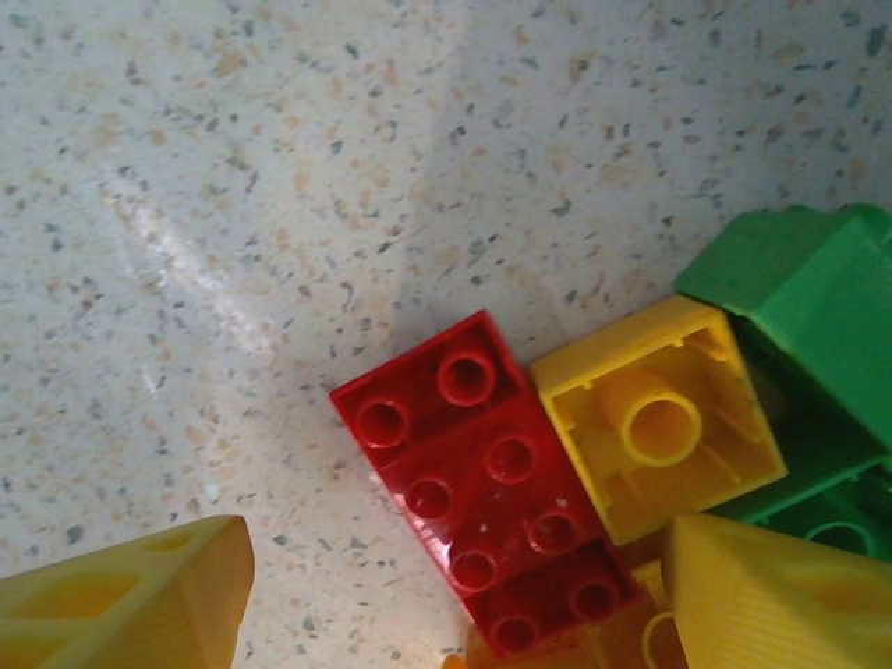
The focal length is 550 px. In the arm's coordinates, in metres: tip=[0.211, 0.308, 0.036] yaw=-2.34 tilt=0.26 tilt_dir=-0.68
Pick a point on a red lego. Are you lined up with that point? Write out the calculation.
Red lego: pixel (489, 481)
Where the gripper would land: (456, 526)
Offset right in the image ≈ 0.006 m
Offset up in the image ≈ 0.008 m
Image right, in the arm's axes = (cos(yaw), sin(yaw)) = (cos(-2.34), sin(-2.34)) = (-0.696, -0.718)
Image up, in the arm's axes = (-sin(yaw), cos(yaw)) = (0.718, -0.696)
Move = offset right × image right + offset up × image up = 0.006 × (-0.696, -0.718) + 0.008 × (0.718, -0.696) = (0.002, -0.010) m
Goal = tip + move = (0.211, 0.308) + (0.002, -0.010) = (0.213, 0.298) m
Distance to move = √(0.002² + (-0.010)²) = 0.010 m
Lined up (within 0.02 m)? 0.010 < 0.02, so yes
